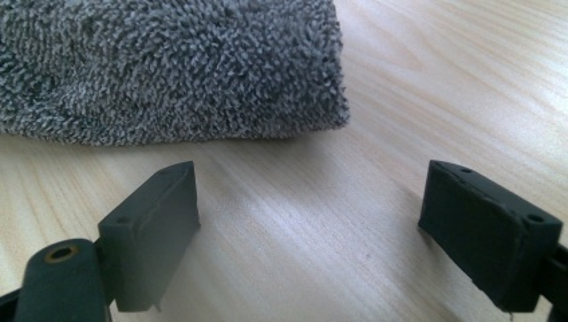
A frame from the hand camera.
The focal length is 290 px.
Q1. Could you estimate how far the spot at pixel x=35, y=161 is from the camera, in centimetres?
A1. 11.5 centimetres

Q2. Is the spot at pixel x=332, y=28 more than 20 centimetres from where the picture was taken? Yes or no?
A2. no

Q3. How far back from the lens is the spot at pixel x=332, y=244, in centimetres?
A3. 9.8 centimetres

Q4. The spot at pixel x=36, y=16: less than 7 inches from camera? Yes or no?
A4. yes

